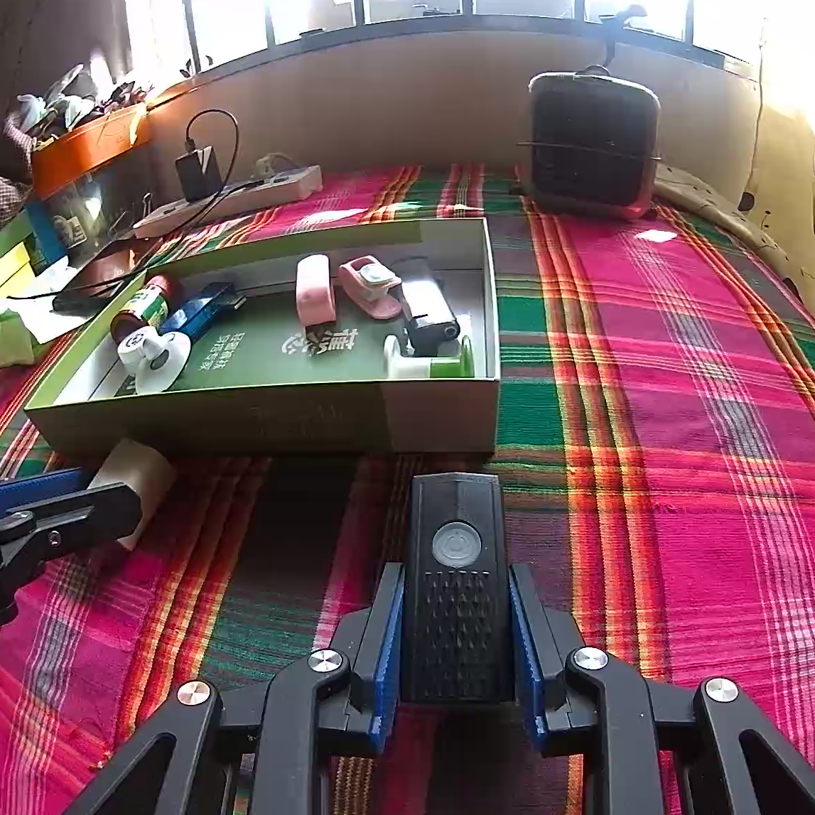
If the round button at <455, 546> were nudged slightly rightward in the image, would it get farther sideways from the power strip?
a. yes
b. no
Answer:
a.
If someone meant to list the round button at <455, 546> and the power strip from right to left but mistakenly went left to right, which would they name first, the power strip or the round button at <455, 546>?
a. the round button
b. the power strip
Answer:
b.
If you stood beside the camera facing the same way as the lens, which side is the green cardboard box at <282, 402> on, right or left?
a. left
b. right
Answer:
a.
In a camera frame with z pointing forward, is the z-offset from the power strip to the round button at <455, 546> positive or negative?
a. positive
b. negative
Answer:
b.
